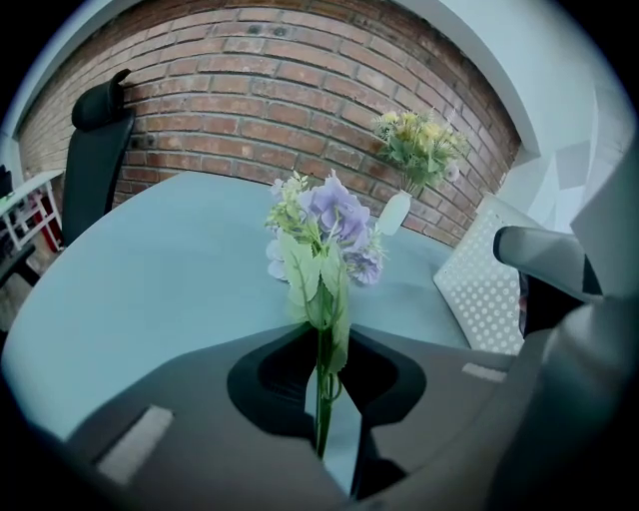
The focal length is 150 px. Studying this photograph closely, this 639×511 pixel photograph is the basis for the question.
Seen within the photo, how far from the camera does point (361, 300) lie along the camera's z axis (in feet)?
0.644

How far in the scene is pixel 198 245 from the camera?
0.176 meters

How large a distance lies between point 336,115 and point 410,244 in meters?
0.421

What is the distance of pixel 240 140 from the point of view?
325 millimetres

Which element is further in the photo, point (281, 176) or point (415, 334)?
point (281, 176)

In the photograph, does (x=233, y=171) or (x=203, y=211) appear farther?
(x=233, y=171)

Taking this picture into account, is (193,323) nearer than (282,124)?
Yes

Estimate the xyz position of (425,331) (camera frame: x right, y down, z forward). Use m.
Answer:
(0.154, 0.119, 0.181)

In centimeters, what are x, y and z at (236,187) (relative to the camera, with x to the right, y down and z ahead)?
(-22.1, -16.8, 34.4)

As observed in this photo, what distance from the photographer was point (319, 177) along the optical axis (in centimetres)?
41.5

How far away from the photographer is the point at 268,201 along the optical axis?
13.24 inches

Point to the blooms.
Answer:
(335, 216)

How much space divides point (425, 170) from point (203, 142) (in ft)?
1.897

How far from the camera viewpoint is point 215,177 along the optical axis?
0.357 metres

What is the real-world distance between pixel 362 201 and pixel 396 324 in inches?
15.62

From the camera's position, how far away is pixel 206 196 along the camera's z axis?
0.271 metres

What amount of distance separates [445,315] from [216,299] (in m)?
0.354

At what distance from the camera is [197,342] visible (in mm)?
99
